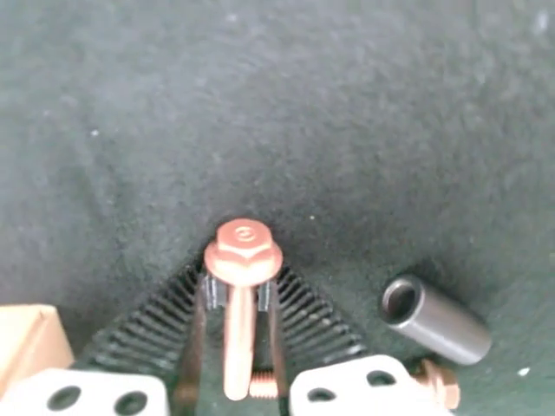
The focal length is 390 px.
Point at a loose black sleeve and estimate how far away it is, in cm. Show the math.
Location: (433, 320)
Opposite edges: (384, 290), (485, 354)
Span in the image = √((485 - 384)² + (354 - 290)²) = 120 px
Physical span ≈ 4.3 cm
Depth = focal length × physical span / span in the image = 390 × 4.3 / 120 = 14.0 cm
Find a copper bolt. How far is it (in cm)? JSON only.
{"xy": [241, 253], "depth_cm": 11.4}
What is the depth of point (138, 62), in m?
0.114
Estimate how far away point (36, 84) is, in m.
0.116
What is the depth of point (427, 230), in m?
0.140
